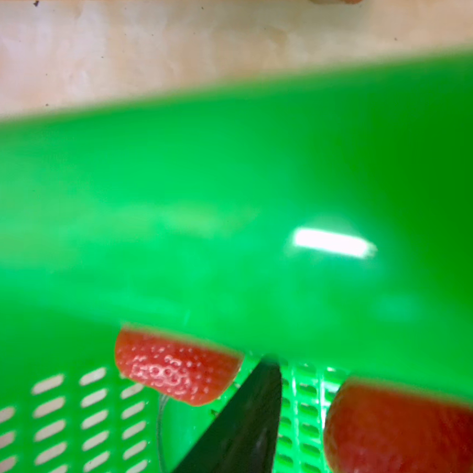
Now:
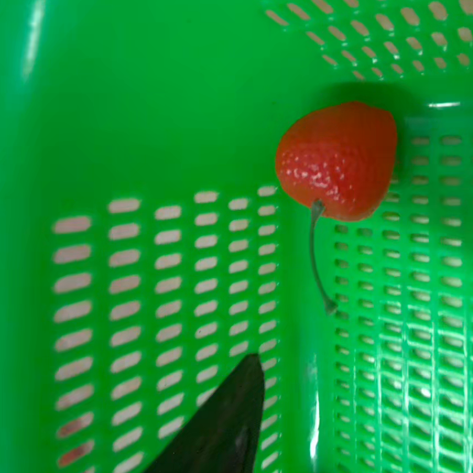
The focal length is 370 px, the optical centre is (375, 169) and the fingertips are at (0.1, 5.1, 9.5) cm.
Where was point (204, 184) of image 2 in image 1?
[47, 372]
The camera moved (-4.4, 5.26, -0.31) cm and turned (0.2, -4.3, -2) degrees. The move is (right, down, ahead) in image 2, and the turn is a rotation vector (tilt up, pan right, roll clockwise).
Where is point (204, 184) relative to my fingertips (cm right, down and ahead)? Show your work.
Match in image 1: (47, 372)
Lens distortion: small
With the camera's turn undone = (47, 372) rotated by (-0.2, 4.3, 2) degrees = (87, 351)
Shift in y = 351 - 184 = 167 px
Pixels from centre = 351 - 169 = 182 px
Depth = (focal length × move down - pixels from centre × move ahead) / shift = (370 × 5.26 - 182 × (-0.31)) / 167 = (1946.2 - (-56.42)) / 167 = 2002.62 / 167 = 12.0 cm
Right of the camera = (x - centre x) × depth / focal length = (204 - 375) × 12.0 / 370 = -5.5 cm
Down from the camera = (y - centre y) × depth / focal length = (184 - 169) × 12.0 / 370 = 0.5 cm
Offset = (right, down, depth) - fingertips = (-5.5, 0.5, 12.0) - (0.1, 5.1, 9.5) = (-5.6, -4.6, 2.5) cm
Is that point where the fingertips would close? no
